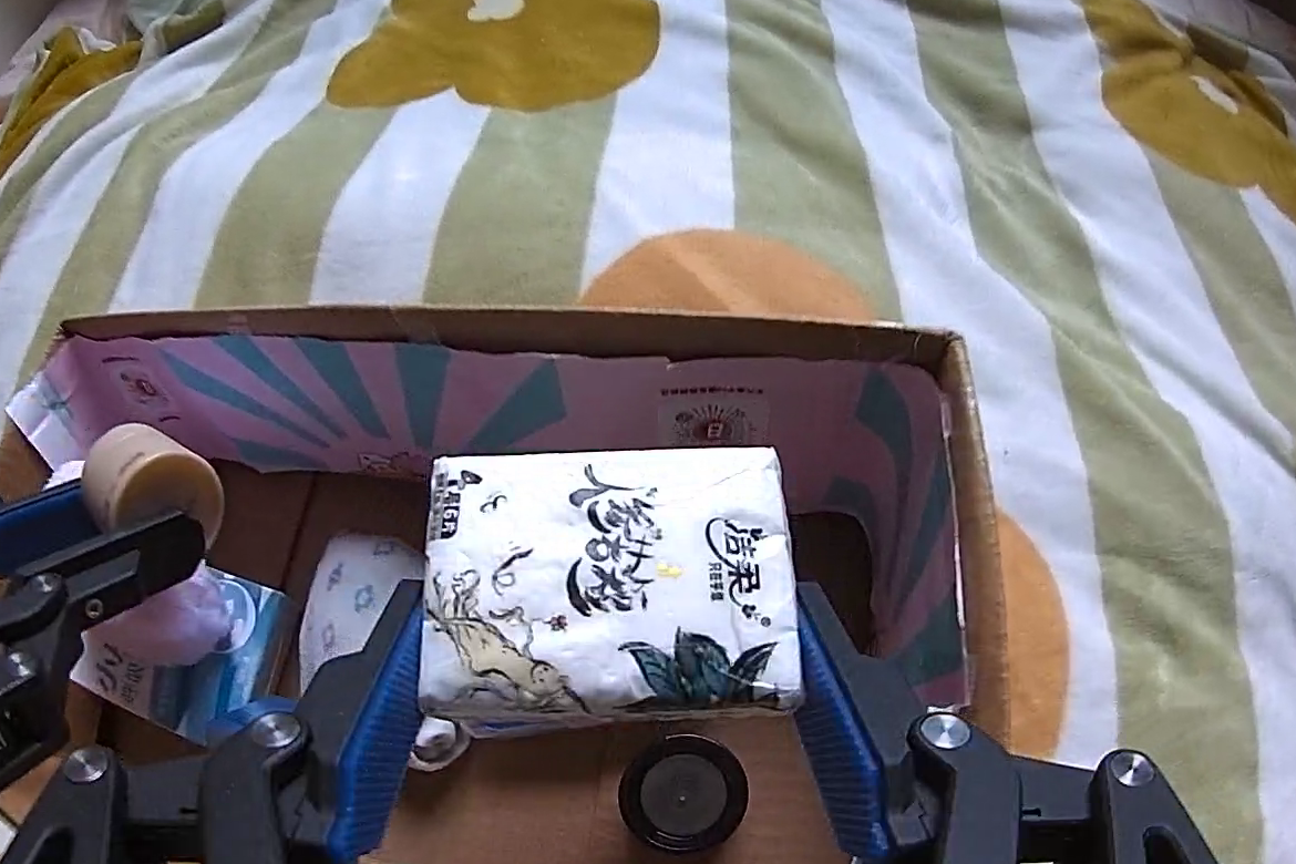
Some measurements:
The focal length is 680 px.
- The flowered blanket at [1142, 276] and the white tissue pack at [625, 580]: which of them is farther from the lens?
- The flowered blanket
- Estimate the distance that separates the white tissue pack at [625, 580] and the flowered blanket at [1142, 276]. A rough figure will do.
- About 34 centimeters
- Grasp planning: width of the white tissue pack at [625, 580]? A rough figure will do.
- About 6 centimeters
